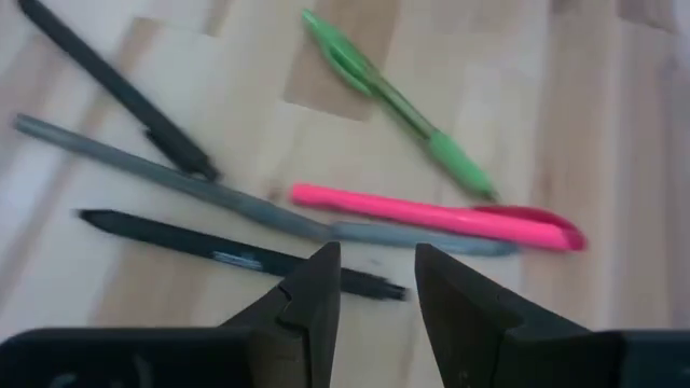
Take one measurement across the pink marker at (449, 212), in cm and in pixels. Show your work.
Real size ≈ 13.7 cm
Opposite edges: (294, 185), (585, 237)
Size in the image = √((585 − 294)² + (237 − 185)²) = 296 px
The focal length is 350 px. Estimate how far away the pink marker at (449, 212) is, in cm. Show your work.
Distance = focal length × real size ÷ size in the image = 350 × 13.7 ÷ 296 = 16.2 cm
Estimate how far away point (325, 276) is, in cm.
8.1
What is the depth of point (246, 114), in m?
0.173
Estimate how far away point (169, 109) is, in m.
0.170
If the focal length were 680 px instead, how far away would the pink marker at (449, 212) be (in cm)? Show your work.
Distance = focal length × real size ÷ size in the image = 680 × 13.7 ÷ 296 = 31.5 cm
